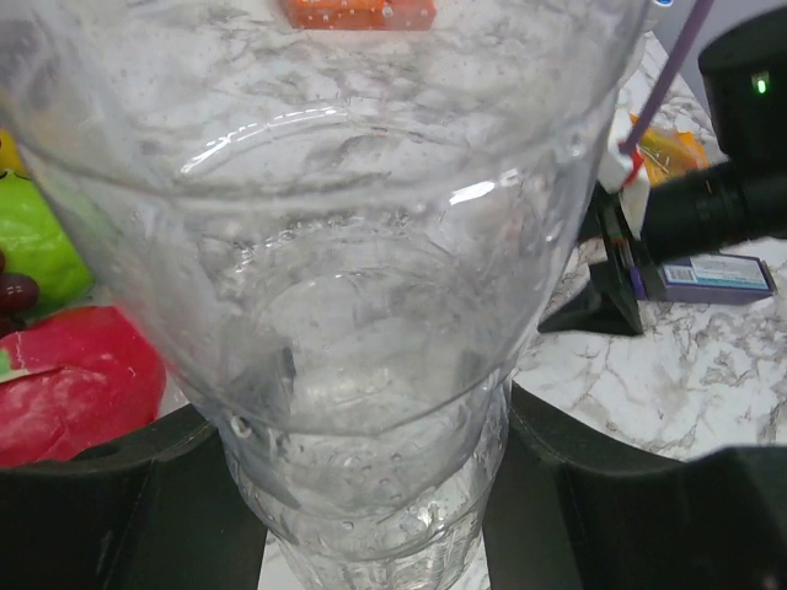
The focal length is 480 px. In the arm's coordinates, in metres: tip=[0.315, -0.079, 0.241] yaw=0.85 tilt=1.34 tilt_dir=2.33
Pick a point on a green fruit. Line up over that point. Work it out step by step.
Green fruit: at (37, 248)
Where the gripper would land: (277, 456)
Offset right in the image ≈ -0.149 m
Offset up in the image ≈ 0.089 m
Image right, in the arm's axes = (cos(yaw), sin(yaw)) = (cos(0.85), sin(0.85)) = (0.660, 0.751)
Image up, in the arm's axes = (-sin(yaw), cos(yaw)) = (-0.751, 0.660)
Move = offset right × image right + offset up × image up = -0.149 × (0.660, 0.751) + 0.089 × (-0.751, 0.660) = (-0.165, -0.053) m
Target = tip + move = (0.315, -0.079) + (-0.165, -0.053) = (0.150, -0.132) m
Length of the move = √((-0.165)² + (-0.053)²) = 0.173 m
Lined up before the move (within 0.02 m)? 0.173 ≥ 0.02, so no
